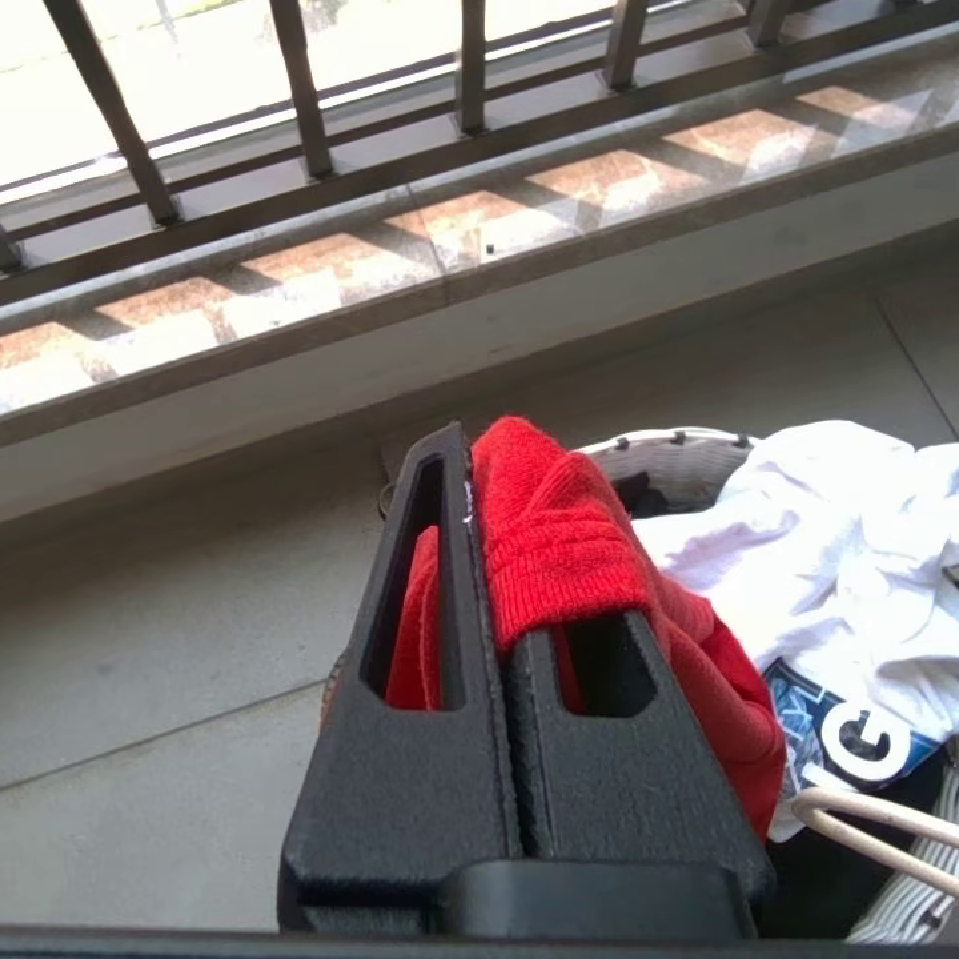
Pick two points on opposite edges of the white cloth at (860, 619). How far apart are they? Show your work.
Physical size: about 21.2 cm
Endpoints: (778, 433), (922, 758)
Apparent size = sqrt((922 - 778)^2 + (758 - 433)^2) = 355 px
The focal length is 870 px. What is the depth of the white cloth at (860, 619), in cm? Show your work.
Depth = focal length * physical size / apparent size = 870 * 21.2 / 355 = 52.0 cm
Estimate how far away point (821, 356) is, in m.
0.952
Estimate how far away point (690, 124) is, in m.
0.716
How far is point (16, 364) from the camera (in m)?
0.707
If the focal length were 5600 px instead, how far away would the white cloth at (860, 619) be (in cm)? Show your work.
Depth = focal length * physical size / apparent size = 5600 * 21.2 / 355 = 334.4 cm
